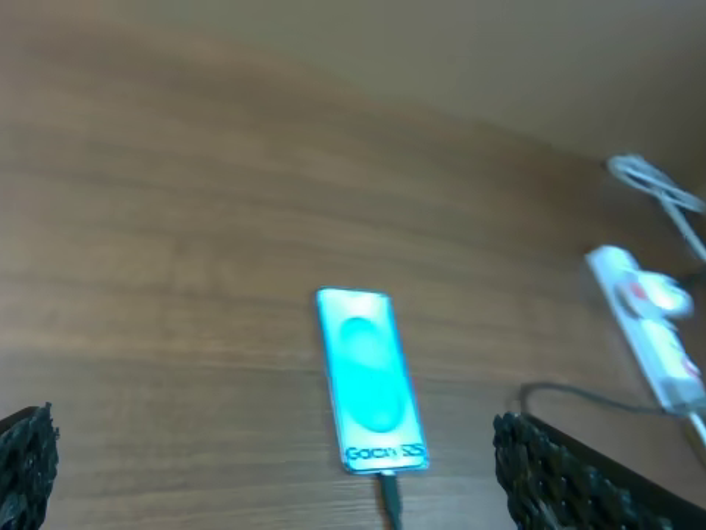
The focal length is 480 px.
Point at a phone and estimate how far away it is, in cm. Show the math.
Position in the image: (381, 440)
Endpoints: (357, 291), (386, 469)
Size in pixels = sqrt((386 - 357)^2 + (469 - 291)^2) = 180 px
True size ≈ 14.3 cm
Depth = focal length * true size / size in pixels = 480 * 14.3 / 180 = 38.1 cm
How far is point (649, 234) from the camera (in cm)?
72.5
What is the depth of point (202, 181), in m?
0.422
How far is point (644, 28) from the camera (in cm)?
58.8
